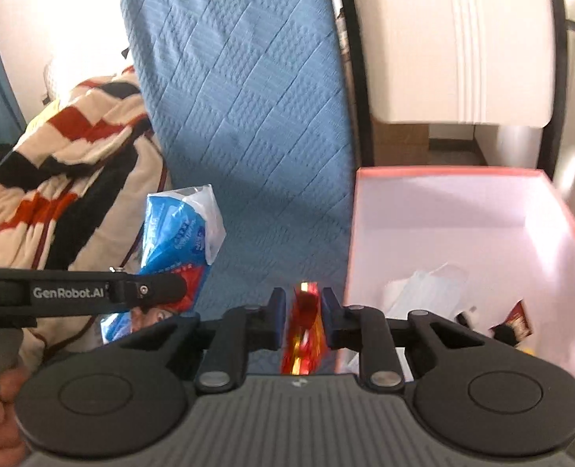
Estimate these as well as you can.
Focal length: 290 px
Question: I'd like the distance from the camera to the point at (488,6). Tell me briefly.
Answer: The depth is 22.4 cm.

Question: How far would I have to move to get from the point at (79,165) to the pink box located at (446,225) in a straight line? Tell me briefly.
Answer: I'd say 70.1 cm.

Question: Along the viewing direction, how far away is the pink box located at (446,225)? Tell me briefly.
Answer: Its depth is about 43.3 cm.

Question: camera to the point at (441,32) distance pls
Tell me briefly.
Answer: It's roughly 27.4 cm from the lens.

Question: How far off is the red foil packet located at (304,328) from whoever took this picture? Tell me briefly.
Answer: I'd estimate 13.0 cm.

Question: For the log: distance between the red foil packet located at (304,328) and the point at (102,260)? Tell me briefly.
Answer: The distance is about 42.2 cm.

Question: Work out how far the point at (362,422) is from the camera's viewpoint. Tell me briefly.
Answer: The depth is 4.4 cm.

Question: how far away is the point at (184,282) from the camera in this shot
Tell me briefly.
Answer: I'd estimate 18.6 cm.

